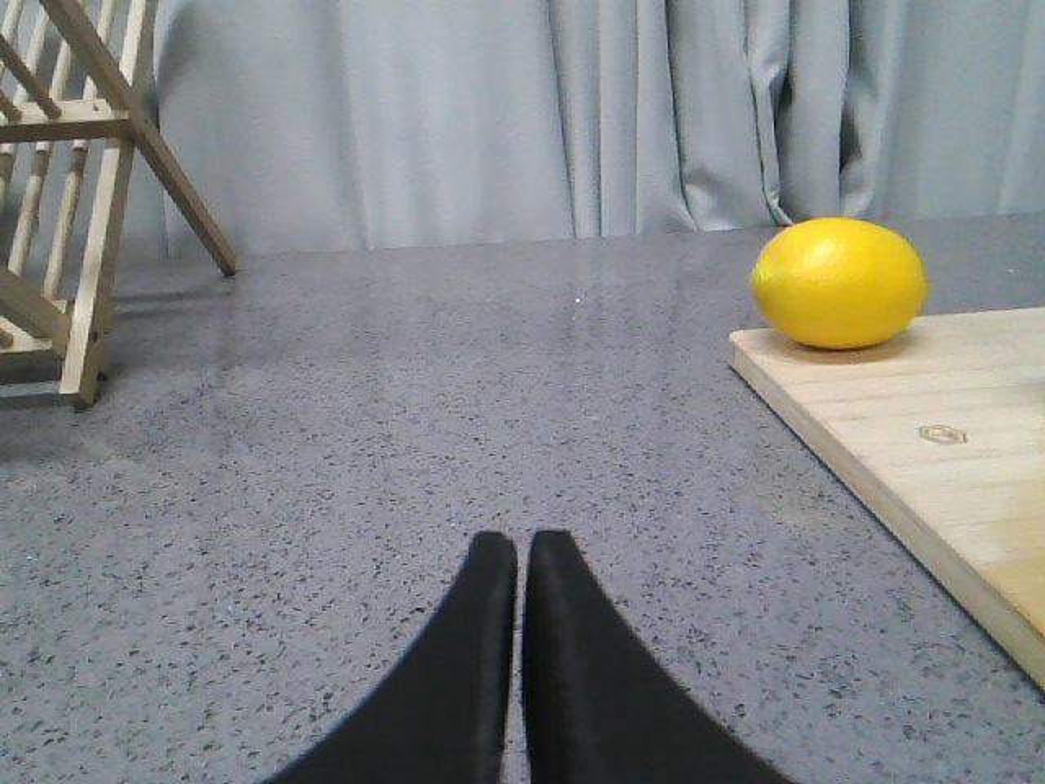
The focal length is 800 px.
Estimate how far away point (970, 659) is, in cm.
23.1
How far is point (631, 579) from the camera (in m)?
0.27
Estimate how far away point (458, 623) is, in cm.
8.6
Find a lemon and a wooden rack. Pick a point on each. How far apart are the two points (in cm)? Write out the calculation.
Lemon: at (840, 283), depth ≈ 37.1 cm
Wooden rack: at (75, 196), depth ≈ 50.0 cm
Gap across the image ≈ 42.5 cm
Depth gap = 50.0 - 37.1 = 12.9 cm
Straight-line distance = √(gap across the image² + depth gap²) = √(42.5² + 12.9²) = 44.4 cm
